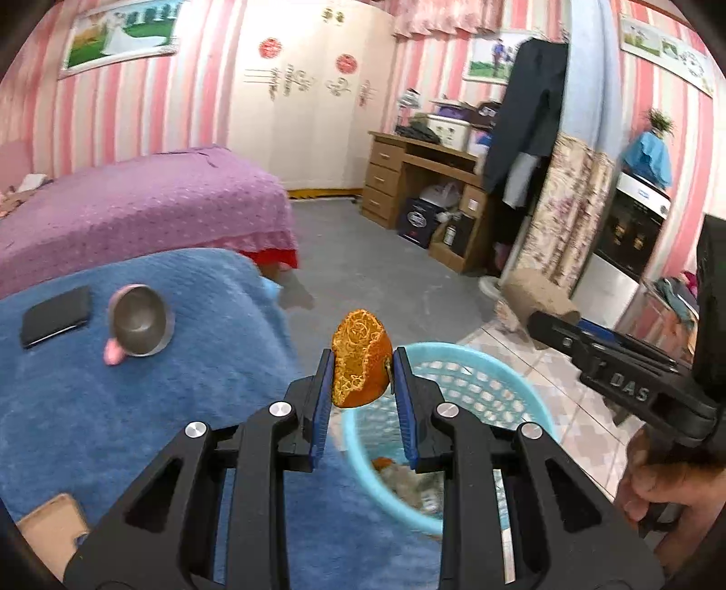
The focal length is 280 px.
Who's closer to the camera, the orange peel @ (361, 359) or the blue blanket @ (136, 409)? the orange peel
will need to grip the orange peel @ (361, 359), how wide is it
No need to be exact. ~2 centimeters
